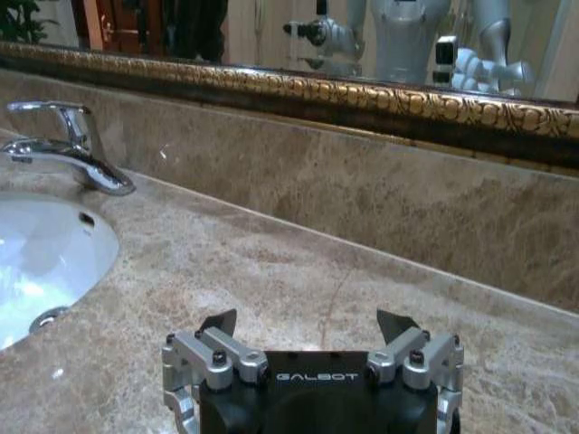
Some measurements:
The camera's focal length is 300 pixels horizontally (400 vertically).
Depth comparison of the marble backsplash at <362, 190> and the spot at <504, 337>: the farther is the marble backsplash at <362, 190>.
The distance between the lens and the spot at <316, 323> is 328 mm.
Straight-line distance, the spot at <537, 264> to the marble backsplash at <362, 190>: 222 mm.
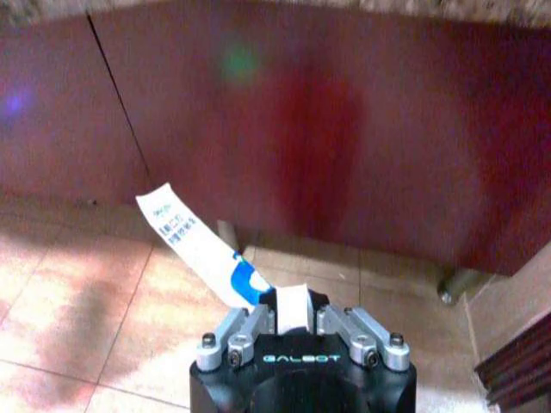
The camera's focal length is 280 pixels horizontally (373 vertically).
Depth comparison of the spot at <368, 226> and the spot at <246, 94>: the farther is the spot at <368, 226>.
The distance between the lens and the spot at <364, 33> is 329 mm.
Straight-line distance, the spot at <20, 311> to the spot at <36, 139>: 401 mm.
